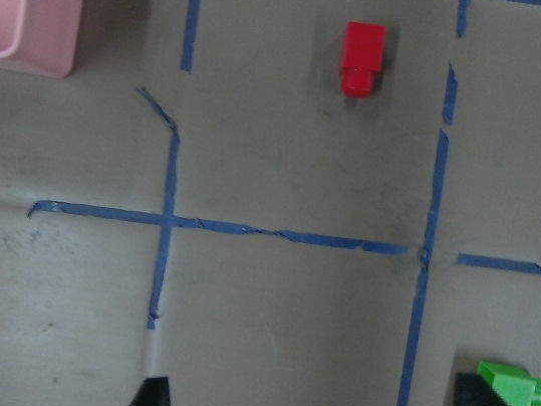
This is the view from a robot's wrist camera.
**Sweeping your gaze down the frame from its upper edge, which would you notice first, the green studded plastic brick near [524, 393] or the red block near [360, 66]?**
the red block

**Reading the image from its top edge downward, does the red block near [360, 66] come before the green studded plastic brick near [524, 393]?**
yes

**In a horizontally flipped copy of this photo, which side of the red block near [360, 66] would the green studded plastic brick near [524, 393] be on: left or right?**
left

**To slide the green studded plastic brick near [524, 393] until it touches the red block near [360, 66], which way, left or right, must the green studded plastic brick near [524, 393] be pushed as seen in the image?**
left

